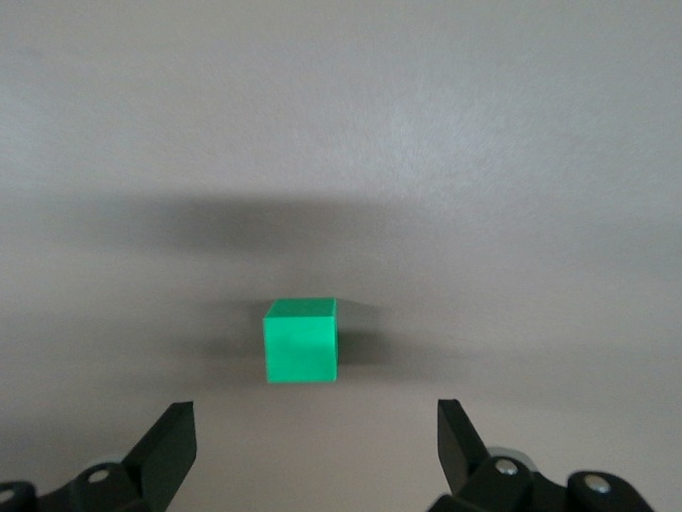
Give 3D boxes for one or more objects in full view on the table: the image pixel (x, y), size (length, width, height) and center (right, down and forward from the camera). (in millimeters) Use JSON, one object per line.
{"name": "green cube", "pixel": [299, 334], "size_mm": [36, 35, 35], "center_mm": [-19, 42, 219]}

